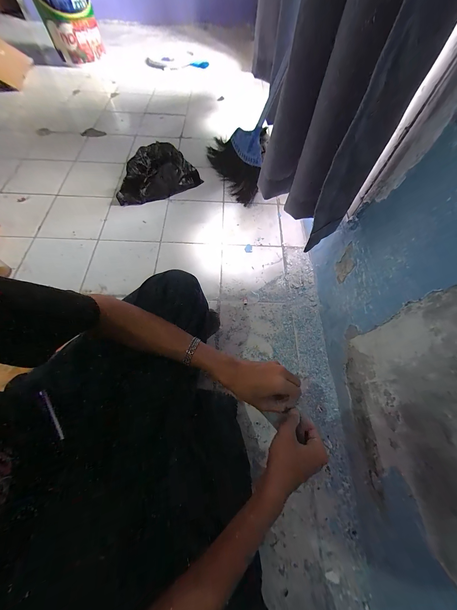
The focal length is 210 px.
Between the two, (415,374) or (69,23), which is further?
(69,23)

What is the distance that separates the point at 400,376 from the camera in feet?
1.089

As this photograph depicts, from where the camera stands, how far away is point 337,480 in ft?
1.382

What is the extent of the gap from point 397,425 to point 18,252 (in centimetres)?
102.6

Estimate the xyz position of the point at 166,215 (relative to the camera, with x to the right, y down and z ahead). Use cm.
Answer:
(-21.9, -31.5, 75.4)

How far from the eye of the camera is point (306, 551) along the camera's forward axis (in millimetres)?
381

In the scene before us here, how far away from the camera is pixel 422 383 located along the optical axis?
29.5cm

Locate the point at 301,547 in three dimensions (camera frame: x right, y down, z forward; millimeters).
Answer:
(130, 431, 382)

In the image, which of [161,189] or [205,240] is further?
[161,189]

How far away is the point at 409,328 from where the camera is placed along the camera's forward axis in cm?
31.6

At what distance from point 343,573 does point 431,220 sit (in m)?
0.581

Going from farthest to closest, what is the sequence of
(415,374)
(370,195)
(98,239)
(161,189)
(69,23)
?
(69,23), (161,189), (98,239), (370,195), (415,374)

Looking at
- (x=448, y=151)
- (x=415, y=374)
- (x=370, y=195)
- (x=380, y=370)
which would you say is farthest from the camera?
(x=370, y=195)

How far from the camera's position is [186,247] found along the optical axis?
2.339 feet

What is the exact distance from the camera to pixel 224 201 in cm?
80.7

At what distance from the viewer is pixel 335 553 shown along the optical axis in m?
0.380

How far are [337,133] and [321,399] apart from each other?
53.5 centimetres

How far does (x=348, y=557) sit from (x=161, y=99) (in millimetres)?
1689

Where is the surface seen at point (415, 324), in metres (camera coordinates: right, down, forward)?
(0.264, 0.027, 0.304)

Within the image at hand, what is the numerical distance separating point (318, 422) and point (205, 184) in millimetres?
864

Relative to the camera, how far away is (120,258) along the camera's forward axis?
699mm

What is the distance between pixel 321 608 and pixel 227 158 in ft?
3.936

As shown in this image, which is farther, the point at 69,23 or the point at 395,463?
the point at 69,23
